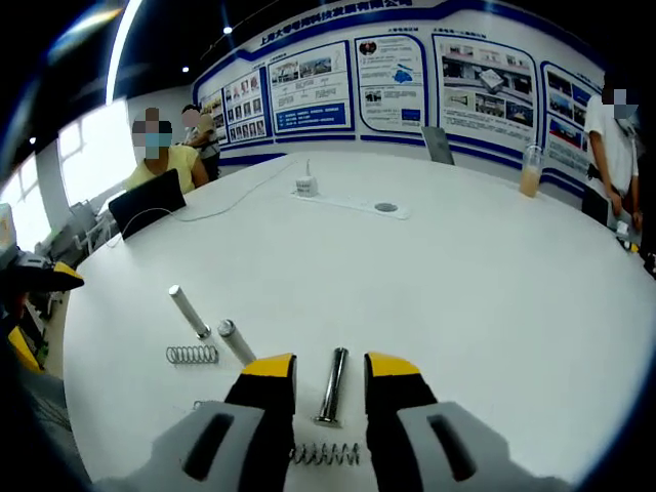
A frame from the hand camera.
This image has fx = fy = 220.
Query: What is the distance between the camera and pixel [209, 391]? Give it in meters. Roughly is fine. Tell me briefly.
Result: The camera sees pixel [209, 391] at a depth of 0.12 m.
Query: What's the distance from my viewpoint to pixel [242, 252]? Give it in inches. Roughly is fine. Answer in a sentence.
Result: From where the picture was taken, pixel [242, 252] is about 11 in away.
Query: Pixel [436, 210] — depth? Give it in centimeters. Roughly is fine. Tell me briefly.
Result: The range from the camera to pixel [436, 210] is 36 cm.
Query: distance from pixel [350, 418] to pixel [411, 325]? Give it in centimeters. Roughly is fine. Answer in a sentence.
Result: In the real scene, pixel [350, 418] and pixel [411, 325] are separated by 9 cm, point to point.
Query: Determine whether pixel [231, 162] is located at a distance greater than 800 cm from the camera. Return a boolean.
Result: False
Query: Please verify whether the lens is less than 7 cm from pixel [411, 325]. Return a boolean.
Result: False
